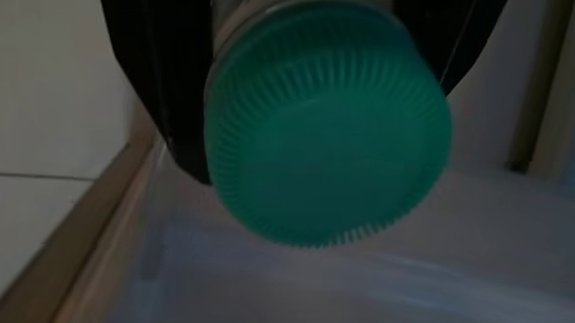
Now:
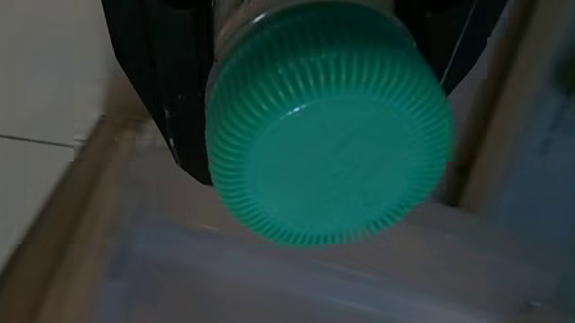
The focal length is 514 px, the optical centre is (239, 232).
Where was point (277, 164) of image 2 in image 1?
moved
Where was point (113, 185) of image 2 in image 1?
[138, 183]
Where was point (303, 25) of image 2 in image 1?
on the gripper
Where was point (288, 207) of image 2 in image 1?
moved
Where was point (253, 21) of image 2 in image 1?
moved
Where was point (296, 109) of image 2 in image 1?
moved
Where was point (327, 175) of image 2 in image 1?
moved
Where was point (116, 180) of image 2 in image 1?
[143, 178]
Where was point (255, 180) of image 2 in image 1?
moved
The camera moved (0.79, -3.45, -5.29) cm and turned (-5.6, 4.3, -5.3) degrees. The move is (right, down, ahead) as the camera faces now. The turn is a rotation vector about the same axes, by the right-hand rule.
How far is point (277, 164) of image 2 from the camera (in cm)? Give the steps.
In image 1: it moved, so can't triangulate
Estimated depth ≈ 6.6 cm
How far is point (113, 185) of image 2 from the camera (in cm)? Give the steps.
In image 1: (138, 183)
Lens distortion: small
With the camera's turn undone = (138, 183) rotated by (5.6, -4.3, 5.3) degrees = (103, 119)
Disparity in y = 119 - 185 = -66 px
Pixels from centre = 119 - 232 = -113 px
Depth = (focal length × move down - pixels from centre × move ahead) / disparity = (514 × (-3.45) - (-113) × (-5.29)) / (-66) = (-1773.3 - 597.77) / (-66) = -2371.07 / (-66) = 35.9 cm
